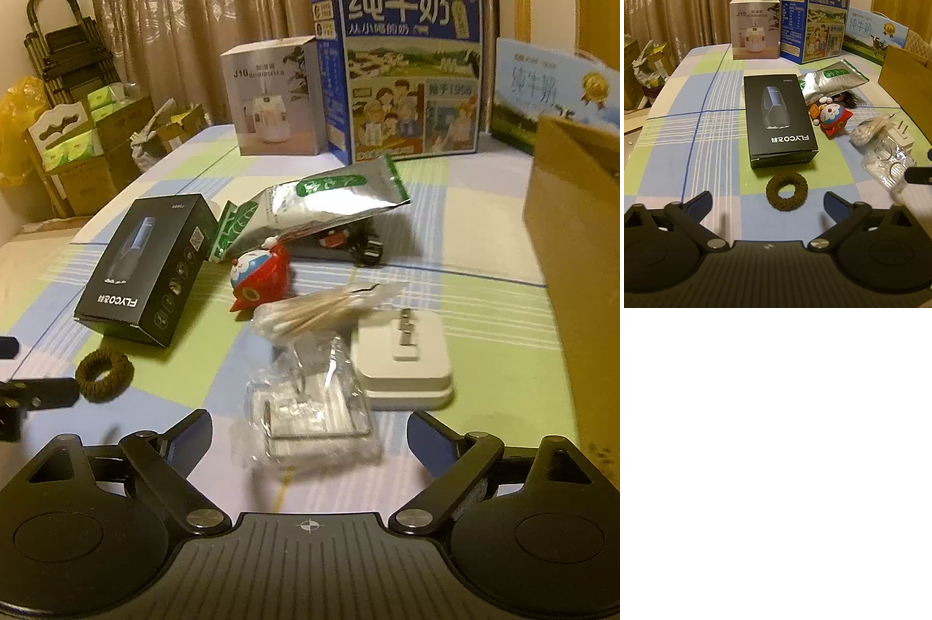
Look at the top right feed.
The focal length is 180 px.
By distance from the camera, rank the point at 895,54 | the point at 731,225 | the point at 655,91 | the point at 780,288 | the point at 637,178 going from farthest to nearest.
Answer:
the point at 655,91
the point at 895,54
the point at 637,178
the point at 731,225
the point at 780,288

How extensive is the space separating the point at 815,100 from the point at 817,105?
0.011 metres

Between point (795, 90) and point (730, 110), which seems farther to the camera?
point (730, 110)

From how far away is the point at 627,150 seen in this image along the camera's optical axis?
47.1cm

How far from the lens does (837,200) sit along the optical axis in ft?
0.366

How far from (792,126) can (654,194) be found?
198mm

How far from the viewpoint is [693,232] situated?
6.4cm

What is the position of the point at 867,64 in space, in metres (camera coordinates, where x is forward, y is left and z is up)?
(0.533, -0.338, 0.327)

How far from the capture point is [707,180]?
0.208 metres

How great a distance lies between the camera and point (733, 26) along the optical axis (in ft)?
1.185

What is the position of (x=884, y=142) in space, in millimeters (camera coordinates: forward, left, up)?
(246, -169, 18)

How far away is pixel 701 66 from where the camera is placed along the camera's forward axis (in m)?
0.422

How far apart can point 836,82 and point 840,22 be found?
1.102 ft

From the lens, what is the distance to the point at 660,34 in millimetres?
937

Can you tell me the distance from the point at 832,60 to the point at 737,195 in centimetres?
51.5

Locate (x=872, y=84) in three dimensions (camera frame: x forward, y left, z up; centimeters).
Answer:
(42.2, -27.1, 19.4)

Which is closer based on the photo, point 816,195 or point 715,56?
point 816,195

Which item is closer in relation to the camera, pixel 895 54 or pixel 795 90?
pixel 795 90

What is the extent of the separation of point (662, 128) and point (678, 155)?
0.081 m

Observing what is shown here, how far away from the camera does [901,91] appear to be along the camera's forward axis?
1.158ft

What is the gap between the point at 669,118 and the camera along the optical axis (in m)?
0.279

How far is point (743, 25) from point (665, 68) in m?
0.693

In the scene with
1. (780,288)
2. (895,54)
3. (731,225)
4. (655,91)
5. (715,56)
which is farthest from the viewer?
(655,91)
